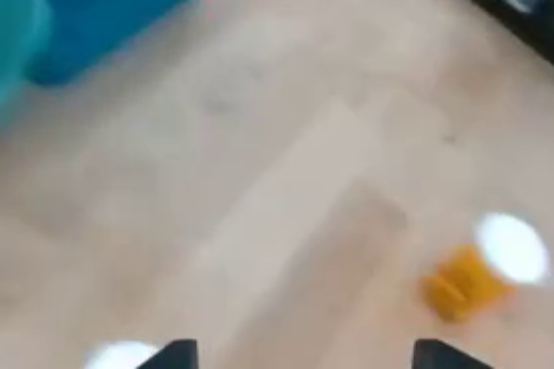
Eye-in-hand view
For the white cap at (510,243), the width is 4.8 cm.
